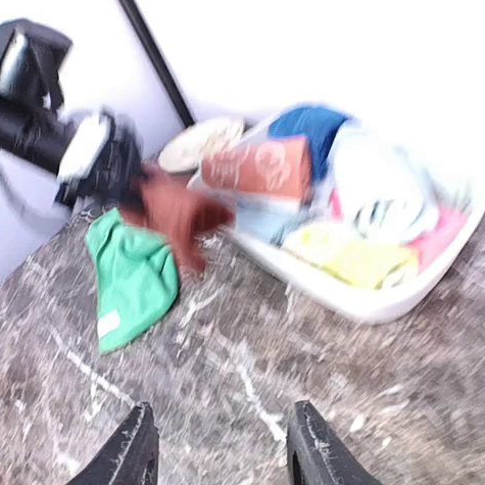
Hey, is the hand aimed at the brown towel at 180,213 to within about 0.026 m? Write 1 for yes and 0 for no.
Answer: 0
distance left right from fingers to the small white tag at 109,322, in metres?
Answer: Left 0.154 m.
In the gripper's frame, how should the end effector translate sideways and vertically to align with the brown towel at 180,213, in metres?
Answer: Left 0.037 m and down 0.022 m.
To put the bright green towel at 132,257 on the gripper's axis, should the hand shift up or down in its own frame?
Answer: Down.
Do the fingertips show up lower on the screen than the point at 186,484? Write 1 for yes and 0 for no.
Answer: 0.
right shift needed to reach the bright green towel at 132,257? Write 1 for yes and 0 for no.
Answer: 0
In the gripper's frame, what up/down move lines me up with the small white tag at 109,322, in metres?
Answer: Down 0.210 m.
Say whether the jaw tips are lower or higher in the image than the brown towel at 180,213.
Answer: Lower.
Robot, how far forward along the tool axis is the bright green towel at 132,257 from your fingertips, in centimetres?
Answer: ~37.3 cm.
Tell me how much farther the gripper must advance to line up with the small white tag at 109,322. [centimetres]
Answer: ~30.1 cm.
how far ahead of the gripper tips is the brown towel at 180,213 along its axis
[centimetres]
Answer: ~22.1 cm.
